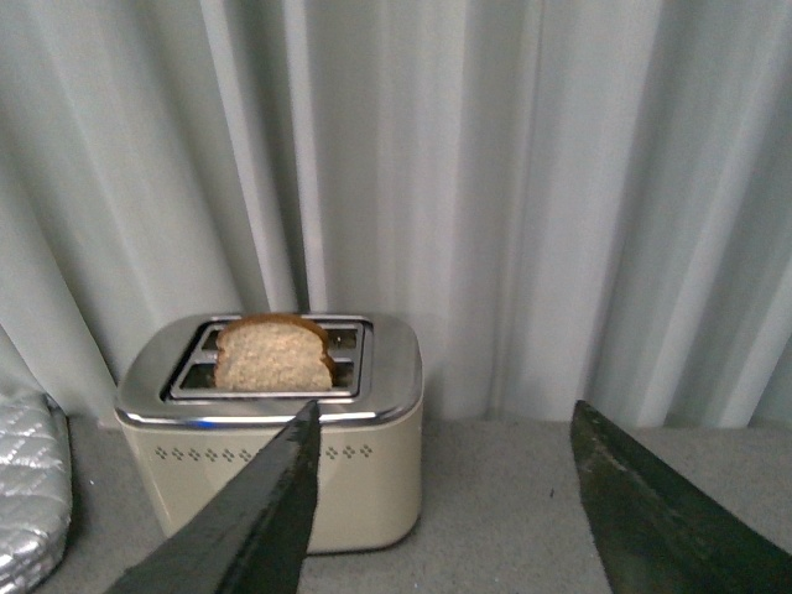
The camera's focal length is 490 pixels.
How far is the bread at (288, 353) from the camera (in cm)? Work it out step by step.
Real span ≈ 9.1 cm
Edges: (218, 353), (327, 353)
Span in the image = 327 - 218 = 109 px
Depth = focal length · real span / span in the image = 490 · 9.1 / 109 = 40.9 cm
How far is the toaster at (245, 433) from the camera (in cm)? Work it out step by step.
Real span ≈ 23.1 cm
Edges: (124, 433), (420, 433)
Span in the image = 420 - 124 = 296 px
Depth = focal length · real span / span in the image = 490 · 23.1 / 296 = 38.2 cm
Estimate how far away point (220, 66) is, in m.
0.42
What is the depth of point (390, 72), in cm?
46.2
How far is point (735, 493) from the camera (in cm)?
51.6
